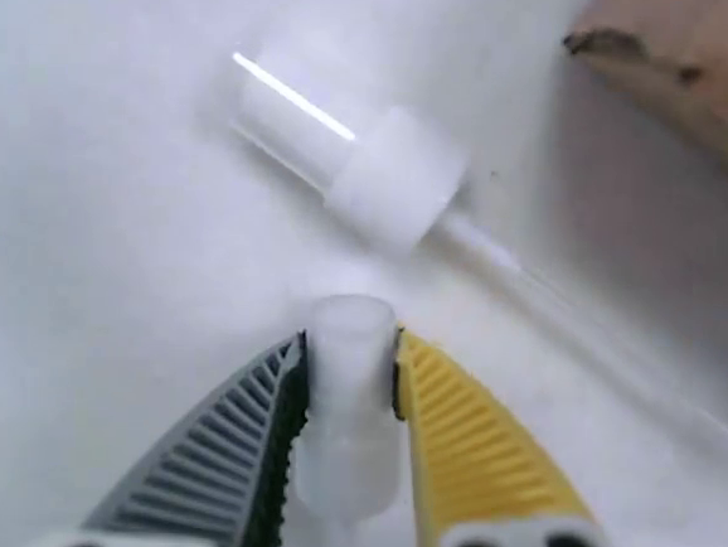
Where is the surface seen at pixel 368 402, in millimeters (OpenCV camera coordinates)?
(1, 27, 119)

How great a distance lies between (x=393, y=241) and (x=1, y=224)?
0.283 feet

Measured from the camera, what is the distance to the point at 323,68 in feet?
0.348

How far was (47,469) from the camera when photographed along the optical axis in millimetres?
149

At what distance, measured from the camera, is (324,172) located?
0.109 metres

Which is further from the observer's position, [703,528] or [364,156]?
[703,528]

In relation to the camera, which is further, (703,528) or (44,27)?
(703,528)

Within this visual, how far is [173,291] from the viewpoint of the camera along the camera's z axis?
0.416 feet

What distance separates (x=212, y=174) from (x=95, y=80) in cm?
2.8

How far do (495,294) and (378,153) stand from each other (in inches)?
1.56

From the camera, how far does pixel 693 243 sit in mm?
111

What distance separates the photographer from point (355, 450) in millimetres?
122

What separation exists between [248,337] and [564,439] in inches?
2.97

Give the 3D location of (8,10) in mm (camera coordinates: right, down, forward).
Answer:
(-68, -50, 109)

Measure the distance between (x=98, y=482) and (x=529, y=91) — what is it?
139mm

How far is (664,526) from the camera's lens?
0.446 feet

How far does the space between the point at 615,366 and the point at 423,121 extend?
66mm

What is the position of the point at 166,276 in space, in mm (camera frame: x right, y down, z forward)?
(-43, 1, 126)

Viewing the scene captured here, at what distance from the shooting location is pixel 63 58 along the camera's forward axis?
11.1 cm

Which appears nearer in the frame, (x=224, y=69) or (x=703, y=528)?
(x=224, y=69)

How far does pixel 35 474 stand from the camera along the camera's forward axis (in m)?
0.150
